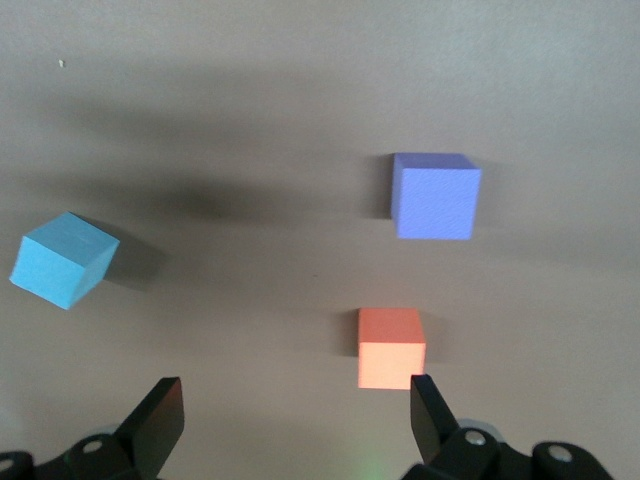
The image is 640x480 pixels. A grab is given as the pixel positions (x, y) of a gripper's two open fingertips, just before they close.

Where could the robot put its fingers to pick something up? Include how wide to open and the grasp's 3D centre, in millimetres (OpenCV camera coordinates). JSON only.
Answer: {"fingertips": [[348, 346], [429, 346]], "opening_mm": 85, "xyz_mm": [70, 112, 412]}

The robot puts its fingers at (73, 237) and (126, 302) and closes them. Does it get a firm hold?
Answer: No

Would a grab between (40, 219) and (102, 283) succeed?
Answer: Yes

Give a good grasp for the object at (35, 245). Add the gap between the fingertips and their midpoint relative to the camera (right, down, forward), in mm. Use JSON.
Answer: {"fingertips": [[30, 229], [107, 280]], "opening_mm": 87, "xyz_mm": [-254, 14, 385]}

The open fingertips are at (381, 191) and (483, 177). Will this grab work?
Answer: Yes

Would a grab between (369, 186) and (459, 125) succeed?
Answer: No

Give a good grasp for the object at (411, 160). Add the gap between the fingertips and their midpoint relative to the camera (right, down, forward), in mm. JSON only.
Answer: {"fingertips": [[380, 184], [480, 200]], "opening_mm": 88, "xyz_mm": [94, -42, 336]}

